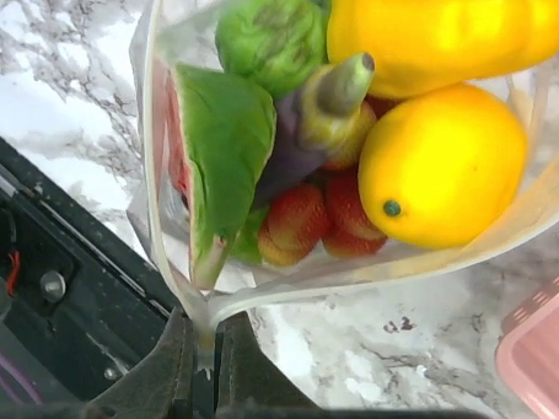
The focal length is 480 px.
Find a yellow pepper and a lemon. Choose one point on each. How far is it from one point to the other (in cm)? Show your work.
Yellow pepper: pixel (442, 12), depth ≈ 15.6 cm
Lemon: pixel (442, 166), depth ≈ 17.6 cm
Difference in the image plane ≈ 4.8 cm
Depth difference = 17.6 - 15.6 = 2.0 cm
Straight-line distance = √(difference in the image plane² + depth difference²) = √(4.8² + 2.0²) = 5.2 cm
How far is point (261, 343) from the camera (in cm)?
38.7
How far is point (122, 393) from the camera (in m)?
0.082
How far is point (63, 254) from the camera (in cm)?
45.6
